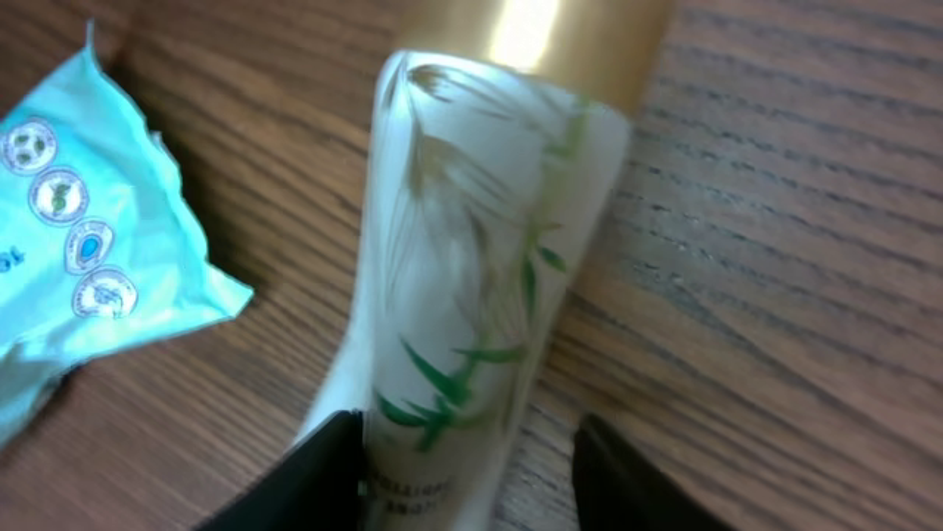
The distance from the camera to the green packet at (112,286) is 12 cm.
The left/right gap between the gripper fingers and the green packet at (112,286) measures 9 cm left.
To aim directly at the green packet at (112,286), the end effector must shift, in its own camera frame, up.
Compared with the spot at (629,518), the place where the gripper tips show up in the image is higher.
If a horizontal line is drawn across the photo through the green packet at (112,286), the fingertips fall below it.
